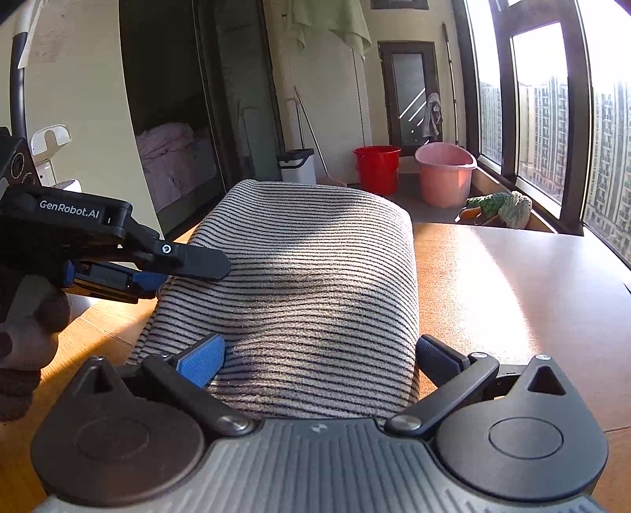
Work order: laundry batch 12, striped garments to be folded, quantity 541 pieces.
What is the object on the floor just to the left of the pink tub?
A red bucket
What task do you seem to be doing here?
Folding or handling striped fabric
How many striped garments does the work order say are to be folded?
The work order says 541 pieces are to be folded.
Quick check: how far is the surface at (x=114, y=132) from the wooden table @ (x=532, y=296)?
about 0.93 metres
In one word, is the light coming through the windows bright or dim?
Bright
Taking depth into account, what's the distance between the white bin @ (x=297, y=165) and the surface at (x=326, y=137)?
about 0.51 metres
